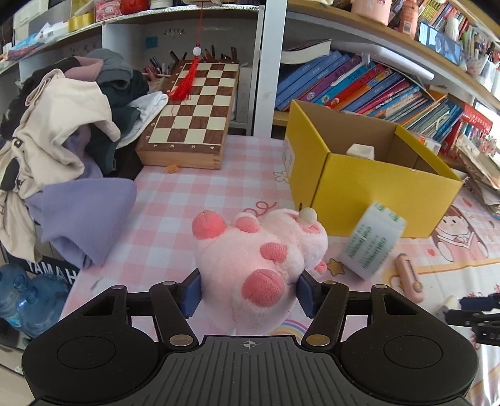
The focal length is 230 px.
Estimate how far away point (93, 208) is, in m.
0.223
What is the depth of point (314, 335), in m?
0.062
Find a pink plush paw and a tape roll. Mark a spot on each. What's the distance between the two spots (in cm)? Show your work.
Pink plush paw: pixel (262, 288), depth ≈ 11.1 cm
Tape roll: pixel (375, 234), depth ≈ 20.4 cm
Difference across the image ≈ 11.7 cm
Depth difference = 20.4 − 11.1 = 9.3 cm
Total distance = √(difference across the image² + depth difference²) = √(11.7² + 9.3²) = 14.9 cm
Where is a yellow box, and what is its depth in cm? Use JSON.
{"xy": [407, 178], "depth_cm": 22.9}
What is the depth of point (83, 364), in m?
0.040
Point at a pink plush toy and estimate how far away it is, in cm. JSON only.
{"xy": [250, 262], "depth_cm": 12.1}
